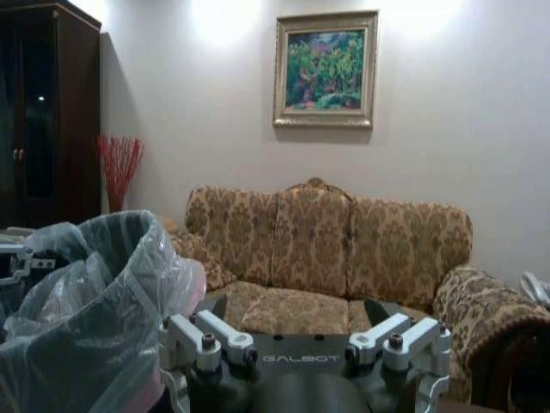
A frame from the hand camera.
<question>Depth estimate for the spot at [479, 348], please.
[A] 0.42 metres
[B] 0.71 metres
[C] 1.19 metres</question>
<answer>[C]</answer>
<question>What's the distance between the spot at [436, 164] and the spot at [479, 348]?
[A] 1.18 metres
[B] 0.73 metres</question>
<answer>[A]</answer>
<question>Give me the depth of the spot at [333, 166].
[A] 2.28 metres
[B] 1.39 metres
[C] 0.85 metres</question>
<answer>[A]</answer>
<question>how much deeper in the frame is the spot at [51, 60] than the spot at [436, 164]
[A] 0.18 metres
[B] 0.34 metres</question>
<answer>[B]</answer>
<question>From where this photo was taken, how far away is the spot at [378, 275]?
[A] 1.06 metres
[B] 1.85 metres</question>
<answer>[B]</answer>
<question>Distance from camera: which is greater, the spot at [291, 320] or the spot at [348, 200]?
[A] the spot at [291, 320]
[B] the spot at [348, 200]</question>
<answer>[B]</answer>
<question>Measure how far the spot at [378, 275] and the spot at [291, 320] are from each other.
[A] 0.72 metres
[B] 0.47 metres
[C] 0.31 metres
[D] 0.20 metres</question>
<answer>[A]</answer>
